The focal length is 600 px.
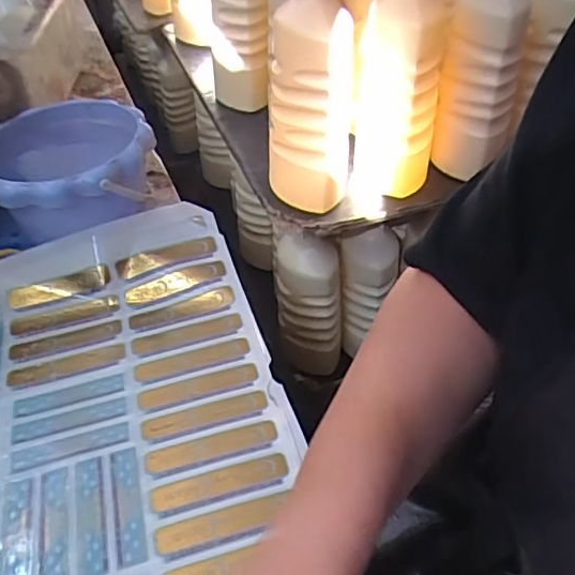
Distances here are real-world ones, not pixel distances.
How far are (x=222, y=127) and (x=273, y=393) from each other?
1.250ft

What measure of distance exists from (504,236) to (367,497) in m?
0.15

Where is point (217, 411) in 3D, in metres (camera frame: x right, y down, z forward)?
(-0.052, 0.094, 0.454)

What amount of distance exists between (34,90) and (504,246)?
1.990ft

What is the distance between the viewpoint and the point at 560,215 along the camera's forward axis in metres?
0.27

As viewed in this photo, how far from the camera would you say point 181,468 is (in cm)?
42.0

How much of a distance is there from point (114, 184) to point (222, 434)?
0.735 feet

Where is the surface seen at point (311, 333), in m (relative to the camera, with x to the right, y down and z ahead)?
(0.030, 0.058, 0.752)

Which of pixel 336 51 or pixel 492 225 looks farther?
pixel 336 51

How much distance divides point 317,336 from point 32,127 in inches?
15.39

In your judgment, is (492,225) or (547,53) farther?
(547,53)

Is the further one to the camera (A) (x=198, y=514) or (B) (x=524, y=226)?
(A) (x=198, y=514)

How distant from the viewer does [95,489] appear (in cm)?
41.4

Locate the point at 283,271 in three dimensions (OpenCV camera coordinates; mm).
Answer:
(-5, -19, 716)

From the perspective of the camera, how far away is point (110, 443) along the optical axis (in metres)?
0.44

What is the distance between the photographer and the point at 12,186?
49.5 cm

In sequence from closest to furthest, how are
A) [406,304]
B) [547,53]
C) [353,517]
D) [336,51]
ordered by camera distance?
[353,517] → [406,304] → [336,51] → [547,53]

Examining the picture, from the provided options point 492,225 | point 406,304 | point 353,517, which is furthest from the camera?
point 406,304

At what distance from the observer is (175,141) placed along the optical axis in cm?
129.2

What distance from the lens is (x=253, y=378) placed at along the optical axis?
475 mm

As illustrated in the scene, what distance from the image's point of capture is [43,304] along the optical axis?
1.770 feet

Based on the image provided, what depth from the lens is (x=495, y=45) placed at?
1.730ft

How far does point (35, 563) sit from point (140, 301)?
0.753 feet
